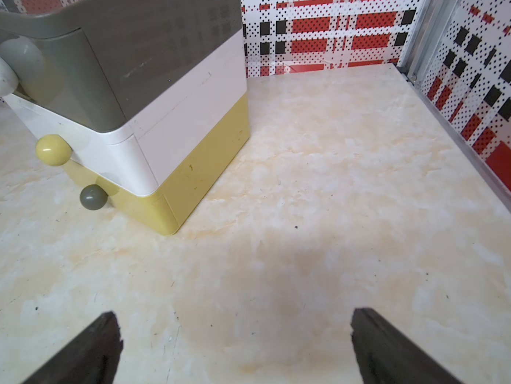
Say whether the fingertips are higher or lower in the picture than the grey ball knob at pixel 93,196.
Lower.
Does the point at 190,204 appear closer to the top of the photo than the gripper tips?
Yes.
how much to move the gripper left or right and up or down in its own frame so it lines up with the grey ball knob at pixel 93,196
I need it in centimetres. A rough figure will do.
17 cm left / 5 cm down.
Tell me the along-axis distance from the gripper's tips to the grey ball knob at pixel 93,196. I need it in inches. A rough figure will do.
Approximately 7 in.
